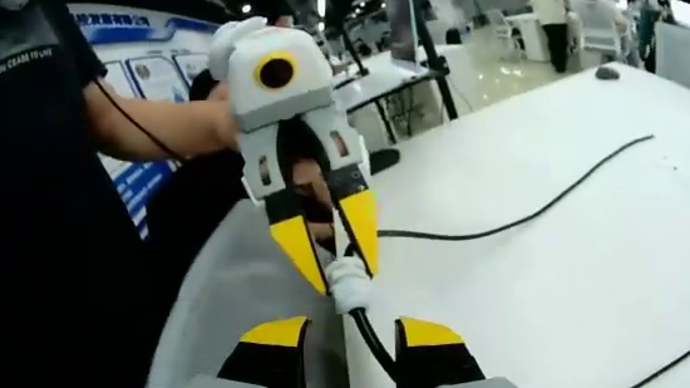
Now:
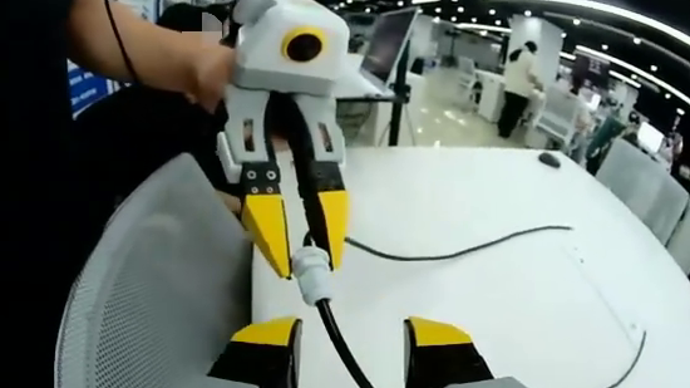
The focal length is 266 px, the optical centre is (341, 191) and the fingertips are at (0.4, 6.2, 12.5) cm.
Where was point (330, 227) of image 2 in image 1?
[358, 232]
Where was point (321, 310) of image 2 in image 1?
[356, 318]
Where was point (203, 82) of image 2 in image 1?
[223, 137]
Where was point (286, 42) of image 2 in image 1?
[257, 76]
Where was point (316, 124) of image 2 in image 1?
[328, 135]
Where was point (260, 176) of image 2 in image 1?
[280, 204]
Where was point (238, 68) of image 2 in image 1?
[235, 116]
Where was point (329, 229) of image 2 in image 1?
[357, 234]
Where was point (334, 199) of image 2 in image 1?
[356, 202]
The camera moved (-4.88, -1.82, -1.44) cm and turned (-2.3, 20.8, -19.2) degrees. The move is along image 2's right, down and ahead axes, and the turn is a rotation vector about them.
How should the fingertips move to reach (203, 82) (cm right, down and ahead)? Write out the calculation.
Match in image 1: (223, 137)
Lens distortion: too large to triangulate
Depth by eye ≈ 19.7 cm
Right of the camera ≈ -12.1 cm
Down from the camera ≈ -9.6 cm
From the fingertips = (right, down, depth) - fingertips = (-12.1, -9.6, 19.7) - (0.4, 6.2, 12.5) = (-12.5, -15.8, 7.2) cm
Would closing now pinch that exact spot? no
